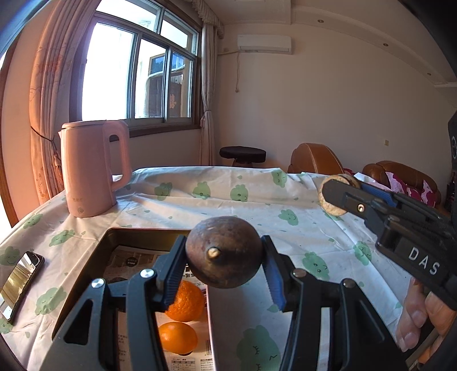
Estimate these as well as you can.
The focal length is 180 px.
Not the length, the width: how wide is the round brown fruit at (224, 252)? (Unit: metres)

Around 0.045 metres.

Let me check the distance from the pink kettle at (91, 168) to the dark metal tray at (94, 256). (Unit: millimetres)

Around 224 millimetres.

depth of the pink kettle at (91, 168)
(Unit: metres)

Around 0.298 metres.

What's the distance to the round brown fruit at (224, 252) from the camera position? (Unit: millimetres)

Around 88 millimetres.

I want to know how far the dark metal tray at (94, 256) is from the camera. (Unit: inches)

Around 6.7 inches.

